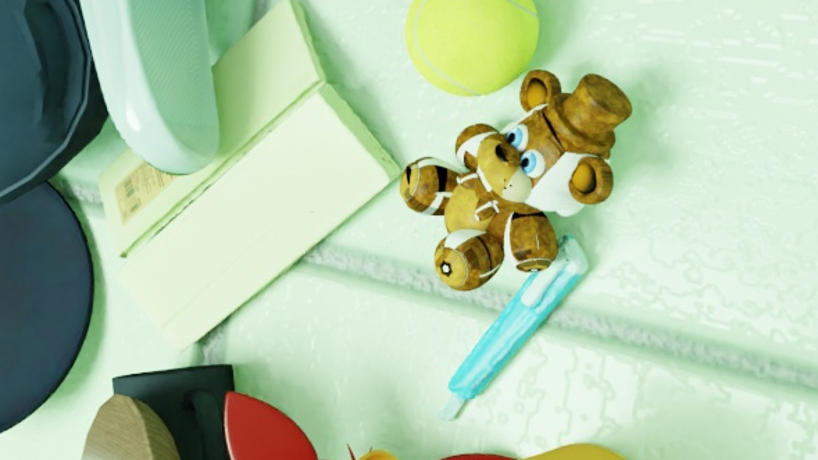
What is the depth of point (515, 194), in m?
0.579
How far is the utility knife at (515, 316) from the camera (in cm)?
64.5
